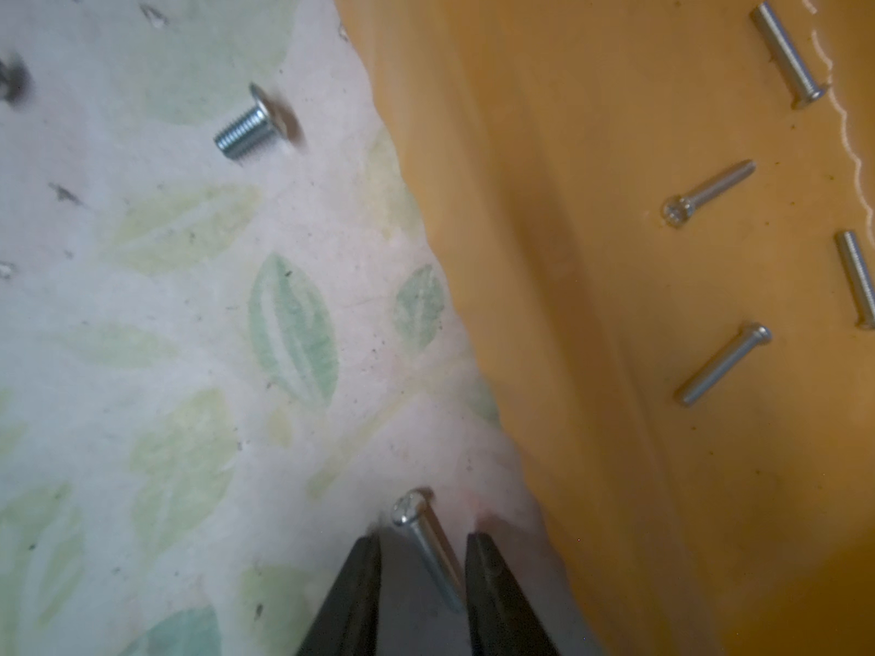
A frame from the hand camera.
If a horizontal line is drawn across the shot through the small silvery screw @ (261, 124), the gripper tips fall below it.
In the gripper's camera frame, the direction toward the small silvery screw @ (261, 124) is up.
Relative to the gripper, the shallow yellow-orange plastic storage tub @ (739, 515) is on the right.
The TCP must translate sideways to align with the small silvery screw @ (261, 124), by 3.7 cm left.
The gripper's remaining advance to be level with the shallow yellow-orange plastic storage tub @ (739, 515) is 2.1 cm.
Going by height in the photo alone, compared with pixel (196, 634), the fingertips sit higher.
